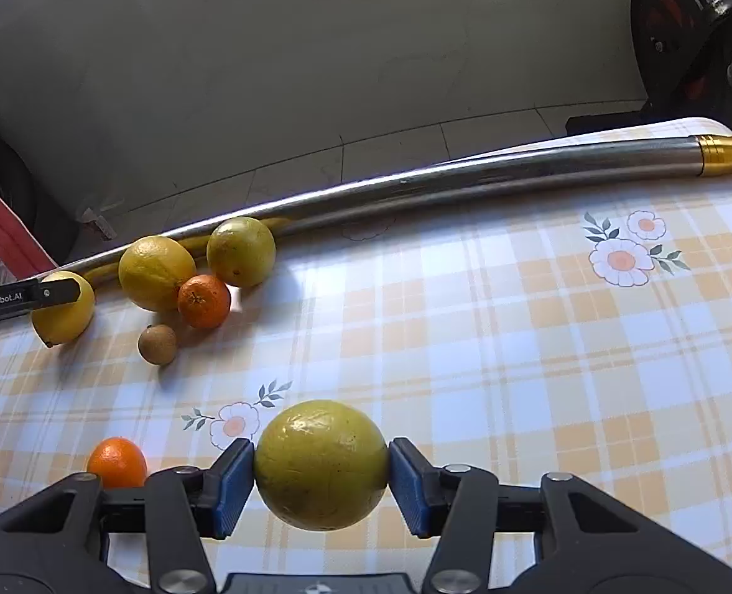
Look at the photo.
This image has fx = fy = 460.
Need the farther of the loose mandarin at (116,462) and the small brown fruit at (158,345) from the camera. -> small brown fruit
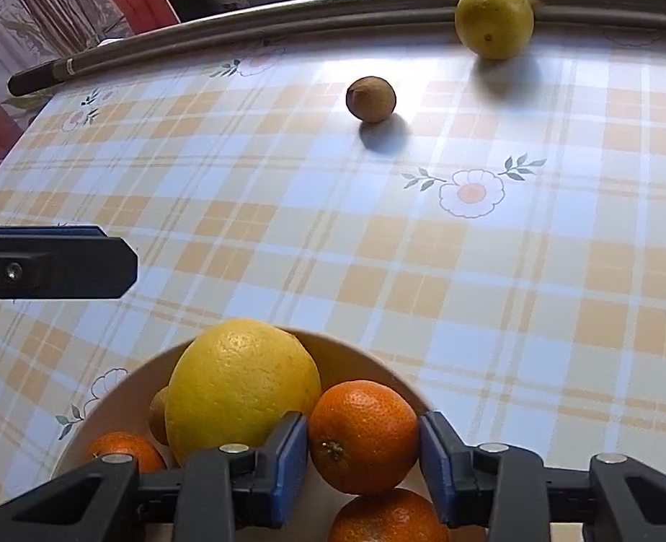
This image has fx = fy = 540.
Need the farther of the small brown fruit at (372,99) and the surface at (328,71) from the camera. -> surface at (328,71)
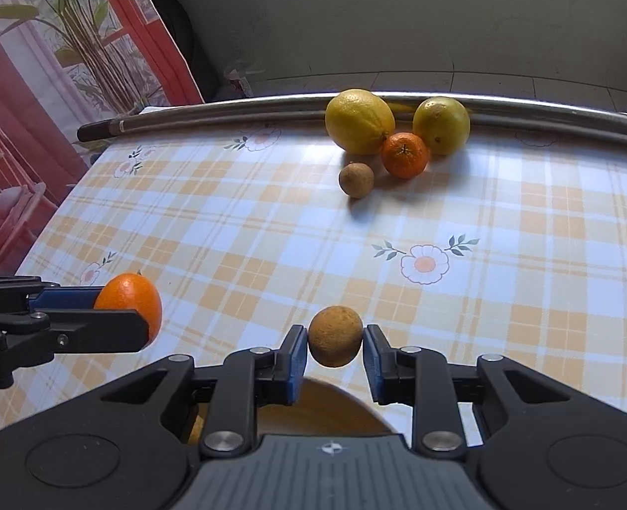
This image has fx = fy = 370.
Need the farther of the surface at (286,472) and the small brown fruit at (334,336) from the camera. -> small brown fruit at (334,336)
